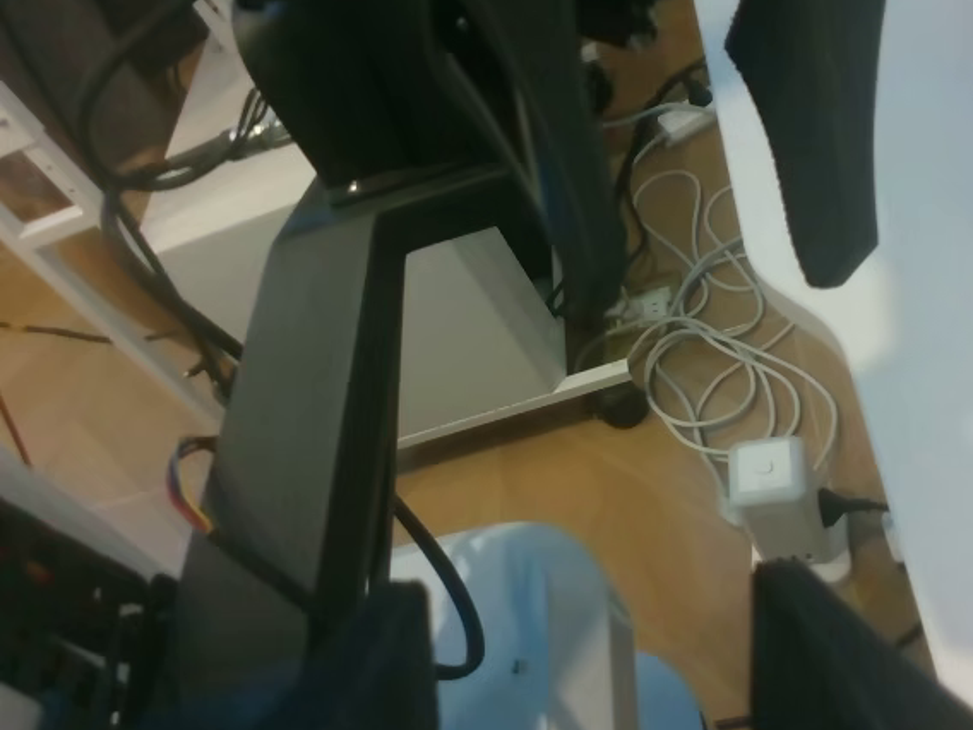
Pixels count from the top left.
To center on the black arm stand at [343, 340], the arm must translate left.
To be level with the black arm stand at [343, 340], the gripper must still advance 0.308 metres.
